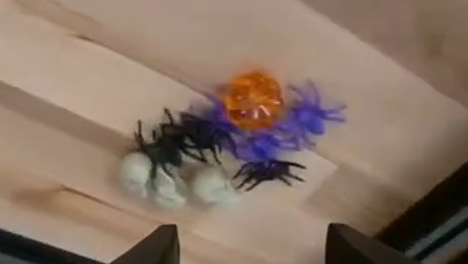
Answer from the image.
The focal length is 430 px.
The small orange trinket is roughly 2.3 cm across.
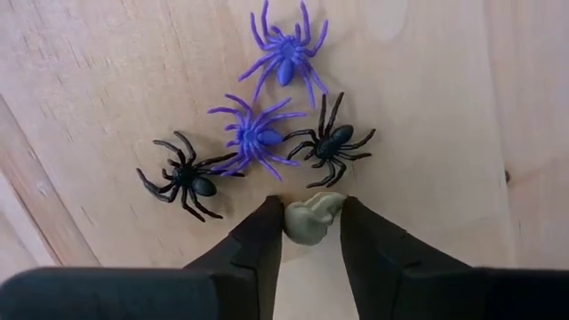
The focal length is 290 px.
The pale whitish ghost trinket is roughly 1.4 cm across.
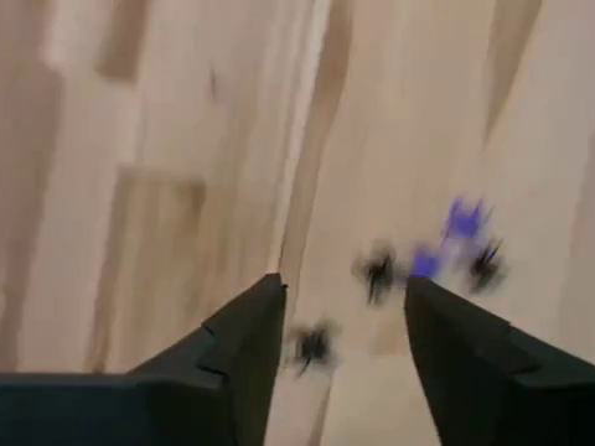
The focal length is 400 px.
The black spider near (487, 264) is roughly 2.1 cm across.
